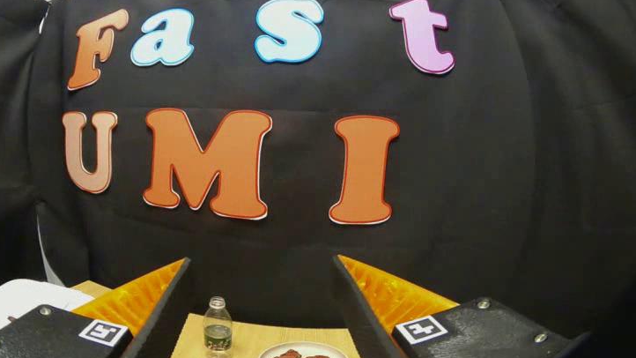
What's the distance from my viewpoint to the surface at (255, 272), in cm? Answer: 69cm.
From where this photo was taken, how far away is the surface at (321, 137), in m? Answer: 0.66m.
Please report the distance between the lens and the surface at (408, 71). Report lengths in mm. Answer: 660mm.
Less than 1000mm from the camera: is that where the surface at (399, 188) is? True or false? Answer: True.
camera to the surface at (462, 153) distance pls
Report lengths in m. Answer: 0.68m.
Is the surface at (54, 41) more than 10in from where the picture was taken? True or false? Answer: True.
